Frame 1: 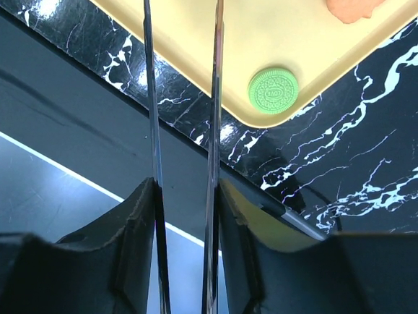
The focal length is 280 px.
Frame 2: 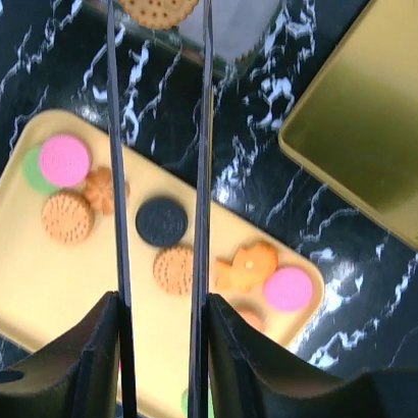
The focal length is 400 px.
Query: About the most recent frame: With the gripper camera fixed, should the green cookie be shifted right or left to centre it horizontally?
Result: right
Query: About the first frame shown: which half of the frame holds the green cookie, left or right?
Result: right
